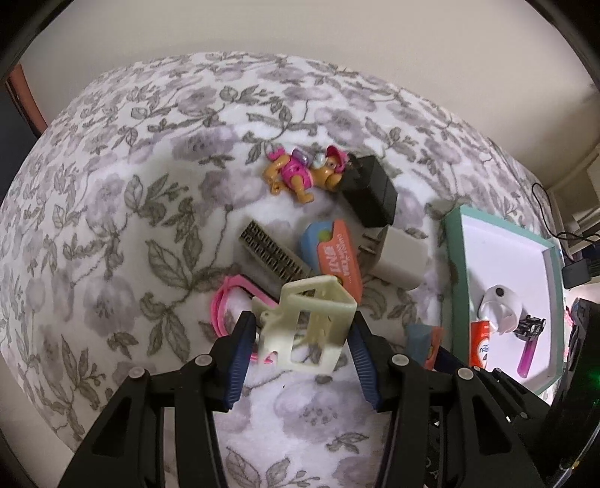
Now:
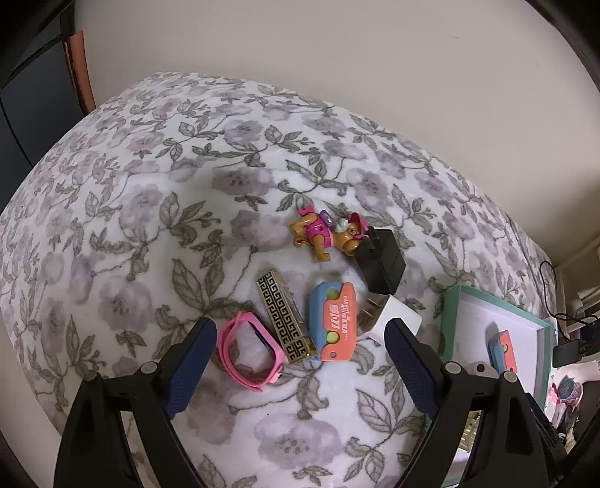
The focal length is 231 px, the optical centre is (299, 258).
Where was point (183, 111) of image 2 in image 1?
[132, 98]
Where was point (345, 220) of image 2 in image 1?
[322, 155]
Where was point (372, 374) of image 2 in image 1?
[387, 317]
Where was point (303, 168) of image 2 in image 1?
[267, 117]
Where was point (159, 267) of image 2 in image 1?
[134, 255]
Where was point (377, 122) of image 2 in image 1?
[337, 64]
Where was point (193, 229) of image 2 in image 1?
[161, 204]
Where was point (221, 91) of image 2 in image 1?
[168, 70]
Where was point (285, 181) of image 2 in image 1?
[249, 133]
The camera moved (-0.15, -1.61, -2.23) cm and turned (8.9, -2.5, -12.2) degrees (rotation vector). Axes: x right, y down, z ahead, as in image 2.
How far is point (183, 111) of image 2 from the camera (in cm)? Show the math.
Match in image 1: (132, 98)
Lens distortion: too large to triangulate
Depth by eye ≈ 32.0 cm
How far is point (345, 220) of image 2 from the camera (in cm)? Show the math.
Match in image 1: (322, 155)
Lens distortion: too large to triangulate
Depth by eye ≈ 21.2 cm
